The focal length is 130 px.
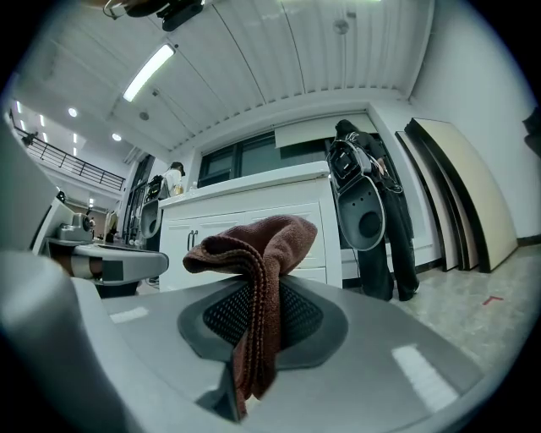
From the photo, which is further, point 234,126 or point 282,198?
point 234,126

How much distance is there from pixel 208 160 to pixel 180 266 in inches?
105.73

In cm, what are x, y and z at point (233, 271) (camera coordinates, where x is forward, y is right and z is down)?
(8.8, -2.7, 4.4)

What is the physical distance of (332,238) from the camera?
40.0cm

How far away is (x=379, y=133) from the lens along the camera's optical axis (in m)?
1.410

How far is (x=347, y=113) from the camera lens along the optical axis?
1.649m

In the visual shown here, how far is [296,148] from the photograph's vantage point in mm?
1991

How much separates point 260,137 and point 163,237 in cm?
229.0

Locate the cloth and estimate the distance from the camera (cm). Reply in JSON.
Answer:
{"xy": [258, 279], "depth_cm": 8.4}

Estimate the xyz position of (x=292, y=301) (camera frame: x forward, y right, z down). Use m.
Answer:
(0.076, 0.015, 0.061)

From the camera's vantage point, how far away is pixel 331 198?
425mm

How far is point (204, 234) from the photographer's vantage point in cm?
56.7

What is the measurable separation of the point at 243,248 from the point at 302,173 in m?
0.414

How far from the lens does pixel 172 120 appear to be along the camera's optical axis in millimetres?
1949

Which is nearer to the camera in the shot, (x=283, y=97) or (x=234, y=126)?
(x=283, y=97)

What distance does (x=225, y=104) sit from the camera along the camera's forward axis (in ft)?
6.111

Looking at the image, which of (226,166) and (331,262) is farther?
(226,166)

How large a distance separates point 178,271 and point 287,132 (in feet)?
7.666
